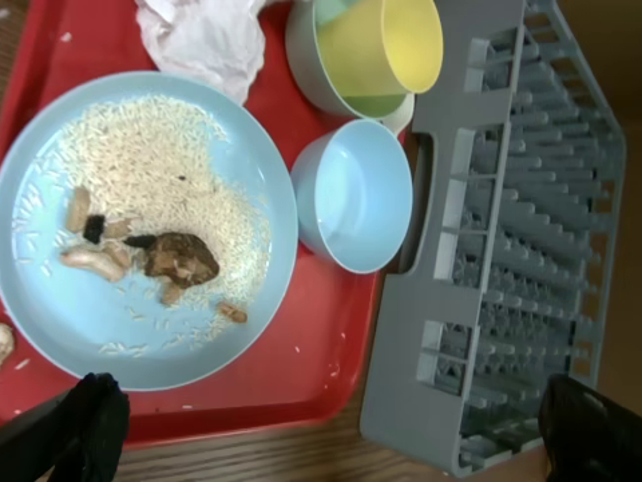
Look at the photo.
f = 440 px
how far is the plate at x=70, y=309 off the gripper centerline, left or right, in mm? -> About 142 mm to the left.
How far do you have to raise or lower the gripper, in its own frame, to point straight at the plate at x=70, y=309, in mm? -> You'd move 64 mm down.
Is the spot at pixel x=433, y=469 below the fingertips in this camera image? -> Yes.
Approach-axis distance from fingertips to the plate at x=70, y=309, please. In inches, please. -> 4.8 in forward.
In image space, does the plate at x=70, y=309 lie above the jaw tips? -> Yes.
